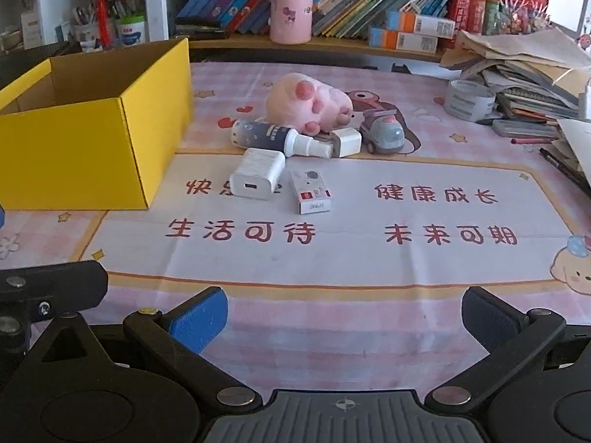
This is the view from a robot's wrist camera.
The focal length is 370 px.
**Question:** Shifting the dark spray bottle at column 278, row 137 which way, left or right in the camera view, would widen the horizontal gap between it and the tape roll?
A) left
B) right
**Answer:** A)

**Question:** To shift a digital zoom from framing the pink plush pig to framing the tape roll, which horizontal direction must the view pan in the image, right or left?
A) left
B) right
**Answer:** B)

